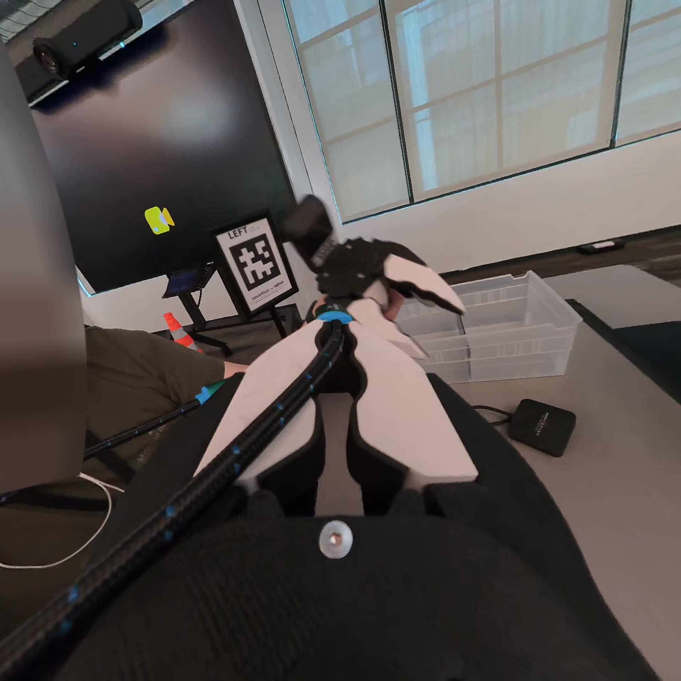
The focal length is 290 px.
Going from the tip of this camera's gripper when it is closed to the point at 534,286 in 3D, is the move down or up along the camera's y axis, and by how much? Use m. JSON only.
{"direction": "up", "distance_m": 0.093}

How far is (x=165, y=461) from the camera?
0.222 ft

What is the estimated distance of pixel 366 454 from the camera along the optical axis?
2.74 inches

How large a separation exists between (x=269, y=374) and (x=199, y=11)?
5.841 ft

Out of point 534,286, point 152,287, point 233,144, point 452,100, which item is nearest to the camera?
point 534,286

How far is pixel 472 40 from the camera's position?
2.133m

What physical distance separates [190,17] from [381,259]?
5.374 feet

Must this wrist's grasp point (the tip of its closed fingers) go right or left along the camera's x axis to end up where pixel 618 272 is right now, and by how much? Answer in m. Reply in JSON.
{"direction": "right", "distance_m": 0.634}

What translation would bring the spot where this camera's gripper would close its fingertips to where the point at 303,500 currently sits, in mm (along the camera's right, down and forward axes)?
(-48, 219, 233)

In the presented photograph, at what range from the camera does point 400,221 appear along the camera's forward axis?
108.96 inches

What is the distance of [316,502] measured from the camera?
1.241ft

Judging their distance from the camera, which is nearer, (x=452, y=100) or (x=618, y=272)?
(x=618, y=272)

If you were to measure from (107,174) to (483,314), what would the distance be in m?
2.022

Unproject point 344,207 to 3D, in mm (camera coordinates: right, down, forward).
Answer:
(41, -1327, 2854)

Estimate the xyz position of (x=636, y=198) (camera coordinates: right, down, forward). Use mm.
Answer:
(2433, -1163, 2346)

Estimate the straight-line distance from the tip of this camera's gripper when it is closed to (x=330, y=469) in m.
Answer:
0.336

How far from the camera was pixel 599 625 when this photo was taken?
0.044 metres

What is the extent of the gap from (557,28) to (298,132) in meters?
2.014

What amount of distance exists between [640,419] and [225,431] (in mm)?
488

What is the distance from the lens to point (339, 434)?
470mm

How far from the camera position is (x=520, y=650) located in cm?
3.9

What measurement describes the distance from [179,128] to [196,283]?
76.3cm

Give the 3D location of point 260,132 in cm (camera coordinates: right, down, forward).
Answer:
(-37.2, -96.4, 132.2)

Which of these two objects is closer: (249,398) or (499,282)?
(249,398)

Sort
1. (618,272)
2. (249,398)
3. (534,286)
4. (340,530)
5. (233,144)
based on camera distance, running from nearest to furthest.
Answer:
(340,530)
(249,398)
(534,286)
(618,272)
(233,144)

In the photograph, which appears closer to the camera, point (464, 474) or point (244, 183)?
point (464, 474)

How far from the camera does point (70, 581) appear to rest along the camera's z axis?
0.302m
